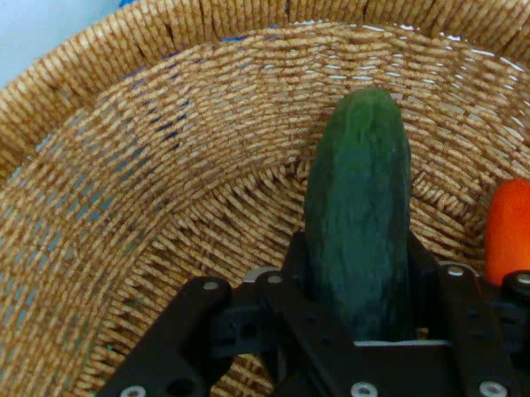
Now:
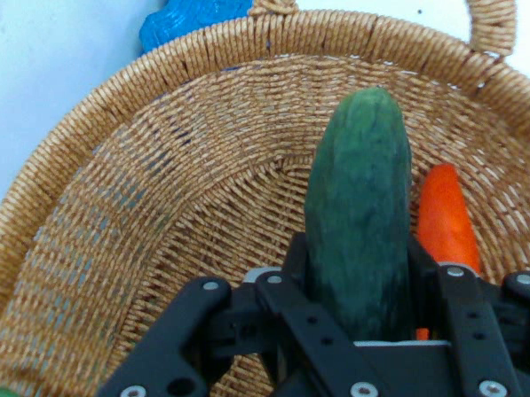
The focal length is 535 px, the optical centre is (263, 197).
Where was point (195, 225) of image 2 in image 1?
[179, 246]
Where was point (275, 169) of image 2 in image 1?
[286, 175]
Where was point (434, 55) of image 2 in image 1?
[529, 27]
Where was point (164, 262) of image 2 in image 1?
[136, 295]
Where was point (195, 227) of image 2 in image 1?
[179, 249]
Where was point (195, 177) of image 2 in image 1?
[181, 182]
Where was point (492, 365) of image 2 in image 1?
on the gripper
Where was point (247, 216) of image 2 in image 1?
[248, 237]
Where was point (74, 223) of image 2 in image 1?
[10, 244]
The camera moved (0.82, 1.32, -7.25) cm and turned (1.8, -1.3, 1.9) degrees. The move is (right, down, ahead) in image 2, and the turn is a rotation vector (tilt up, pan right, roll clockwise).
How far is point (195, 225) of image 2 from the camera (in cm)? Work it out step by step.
Match in image 1: (179, 246)
Lens distortion: small
With the camera's turn undone = (179, 246) rotated by (-1.8, 1.3, -1.9) degrees = (193, 265)
Disparity in y = 265 - 225 = 40 px
Pixels from centre = 265 - 197 = 68 px
Depth = (focal length * move down - pixels from centre * move ahead) / disparity = (535 * 1.32 - 68 * (-7.25)) / 40 = (706.2 - (-493)) / 40 = 1199.2 / 40 = 30.0 cm
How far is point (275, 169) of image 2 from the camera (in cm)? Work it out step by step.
Match in image 1: (286, 175)
Lens distortion: small
With the camera's turn undone = (286, 175) rotated by (-1.8, 1.3, -1.9) degrees = (298, 191)
Disparity in x = 298 - 275 = 23 px
Pixels from centre = 298 - 263 = 35 px
Depth = (focal length * move right - pixels from centre * move ahead) / disparity = (535 * 0.82 - 35 * (-7.25)) / 23 = (438.7 - (-253.75)) / 23 = 692.45 / 23 = 30.1 cm
